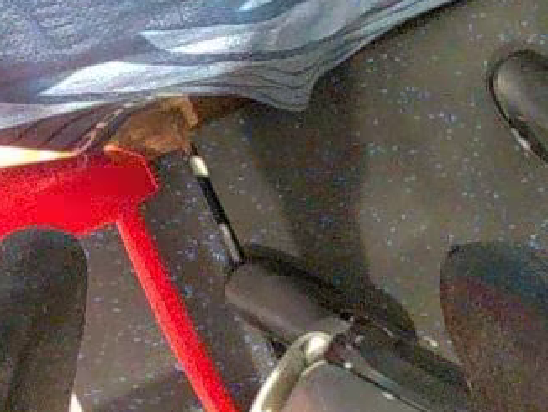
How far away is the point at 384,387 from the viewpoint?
0.26 meters

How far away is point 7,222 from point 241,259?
0.32 m

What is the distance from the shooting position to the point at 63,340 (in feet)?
0.26

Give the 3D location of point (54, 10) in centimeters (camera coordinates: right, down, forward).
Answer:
(-8.1, -7.2, 24.6)

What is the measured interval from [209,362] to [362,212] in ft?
0.67

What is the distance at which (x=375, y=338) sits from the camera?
0.973ft

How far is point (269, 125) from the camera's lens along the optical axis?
2.149 ft

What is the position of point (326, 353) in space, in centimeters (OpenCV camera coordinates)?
(2.2, 6.3, 29.7)

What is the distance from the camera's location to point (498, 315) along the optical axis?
0.09m

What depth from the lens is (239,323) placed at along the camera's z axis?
640mm

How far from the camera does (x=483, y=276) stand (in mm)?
92

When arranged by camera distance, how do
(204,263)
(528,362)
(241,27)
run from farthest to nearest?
(204,263), (241,27), (528,362)

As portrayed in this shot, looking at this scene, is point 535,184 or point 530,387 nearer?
point 530,387

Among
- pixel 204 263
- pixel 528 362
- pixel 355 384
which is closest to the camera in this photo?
pixel 528 362

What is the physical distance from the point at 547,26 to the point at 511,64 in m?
0.06

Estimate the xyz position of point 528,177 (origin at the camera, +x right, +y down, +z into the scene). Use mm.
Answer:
(239, -27, 672)

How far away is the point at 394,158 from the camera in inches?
26.40

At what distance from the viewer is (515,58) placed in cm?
64.7

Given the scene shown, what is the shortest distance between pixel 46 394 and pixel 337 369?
212mm

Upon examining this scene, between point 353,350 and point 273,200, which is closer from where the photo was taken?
point 353,350

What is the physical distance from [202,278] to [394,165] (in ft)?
0.70

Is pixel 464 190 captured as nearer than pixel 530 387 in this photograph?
No
